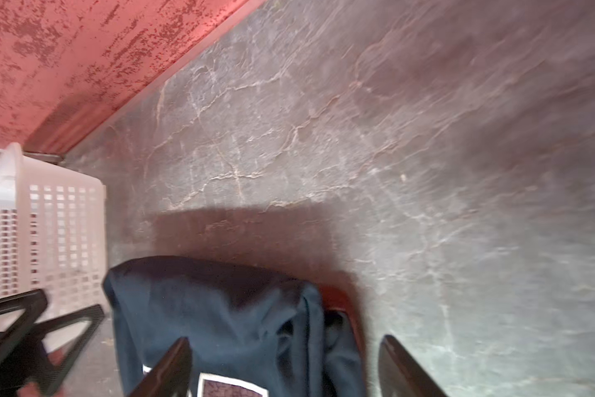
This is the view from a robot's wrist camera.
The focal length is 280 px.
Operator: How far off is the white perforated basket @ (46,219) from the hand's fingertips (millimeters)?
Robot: 388 mm
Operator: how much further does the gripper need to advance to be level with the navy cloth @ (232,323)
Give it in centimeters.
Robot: 6.7 cm
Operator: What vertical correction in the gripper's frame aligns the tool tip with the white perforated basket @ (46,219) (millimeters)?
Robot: down: 94 mm
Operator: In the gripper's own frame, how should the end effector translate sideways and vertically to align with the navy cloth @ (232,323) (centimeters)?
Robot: left: 3.0 cm, down: 6.4 cm
